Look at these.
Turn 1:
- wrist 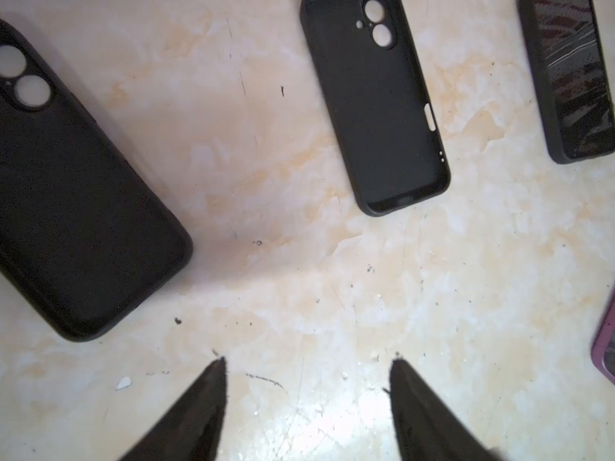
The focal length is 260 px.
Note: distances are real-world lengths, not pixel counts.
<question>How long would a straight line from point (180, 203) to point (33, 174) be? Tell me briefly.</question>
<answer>The 3D distance between point (180, 203) and point (33, 174) comes to 0.07 meters.</answer>
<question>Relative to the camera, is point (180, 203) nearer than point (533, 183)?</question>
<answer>yep</answer>
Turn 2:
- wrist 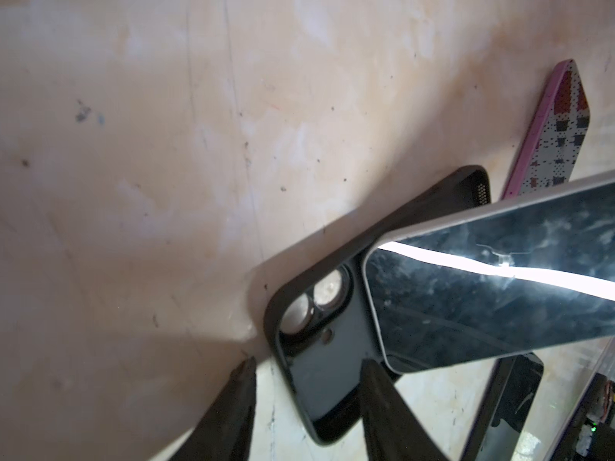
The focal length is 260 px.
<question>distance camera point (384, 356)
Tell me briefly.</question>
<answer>Measured from the camera, point (384, 356) is 0.13 meters away.</answer>
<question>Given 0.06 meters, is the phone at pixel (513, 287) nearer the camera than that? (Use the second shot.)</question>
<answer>nope</answer>
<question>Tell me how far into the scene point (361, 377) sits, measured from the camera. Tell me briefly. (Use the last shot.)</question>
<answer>Point (361, 377) lies at roughly 0.09 meters from the camera.</answer>
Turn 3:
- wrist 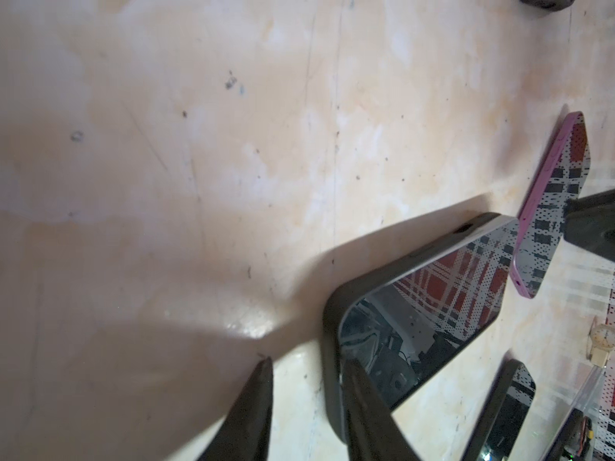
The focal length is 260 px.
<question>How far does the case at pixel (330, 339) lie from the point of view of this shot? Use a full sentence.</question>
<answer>From the lens, the case at pixel (330, 339) is about 0.10 meters away.</answer>
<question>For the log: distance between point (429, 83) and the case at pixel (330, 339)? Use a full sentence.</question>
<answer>The actual distance between point (429, 83) and the case at pixel (330, 339) is close to 0.12 meters.</answer>
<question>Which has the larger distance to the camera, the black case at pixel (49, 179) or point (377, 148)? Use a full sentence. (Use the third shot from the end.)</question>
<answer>When the black case at pixel (49, 179) and point (377, 148) are compared by camera distance, the farther is point (377, 148).</answer>
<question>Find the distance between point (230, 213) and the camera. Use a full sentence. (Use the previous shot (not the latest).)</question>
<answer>Seen from the camera, point (230, 213) lies at a depth of 0.09 meters.</answer>
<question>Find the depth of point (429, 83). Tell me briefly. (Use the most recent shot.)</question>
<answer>The distance between the lens and point (429, 83) is 0.12 meters.</answer>
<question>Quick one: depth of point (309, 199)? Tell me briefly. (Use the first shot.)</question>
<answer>In camera coordinates, point (309, 199) has a depth of 0.17 meters.</answer>
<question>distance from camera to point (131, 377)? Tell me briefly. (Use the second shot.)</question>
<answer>The image puts point (131, 377) at a depth of 0.08 meters.</answer>
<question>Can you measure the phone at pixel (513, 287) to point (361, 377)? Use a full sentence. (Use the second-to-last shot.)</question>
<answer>The estimated distance from point (361, 377) to the phone at pixel (513, 287) is 0.07 meters.</answer>
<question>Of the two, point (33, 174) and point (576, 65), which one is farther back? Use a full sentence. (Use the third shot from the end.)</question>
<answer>Comparing point (33, 174) with point (576, 65), the object at greater depth is point (576, 65).</answer>
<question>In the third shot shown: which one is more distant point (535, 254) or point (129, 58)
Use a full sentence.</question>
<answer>Seen from the camera, of point (535, 254) and point (129, 58) the further one is point (535, 254).</answer>
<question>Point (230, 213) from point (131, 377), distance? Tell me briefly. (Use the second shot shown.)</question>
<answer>Between point (230, 213) and point (131, 377), the distance is 0.05 meters.</answer>
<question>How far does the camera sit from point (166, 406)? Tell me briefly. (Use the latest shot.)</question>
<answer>In camera coordinates, point (166, 406) has a depth of 0.08 meters.</answer>
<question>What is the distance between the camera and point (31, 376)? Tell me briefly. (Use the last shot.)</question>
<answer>Point (31, 376) lies at roughly 0.06 meters from the camera.</answer>
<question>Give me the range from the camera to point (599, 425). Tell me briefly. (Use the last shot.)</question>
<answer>Point (599, 425) appears at a camera distance of 0.57 meters.</answer>
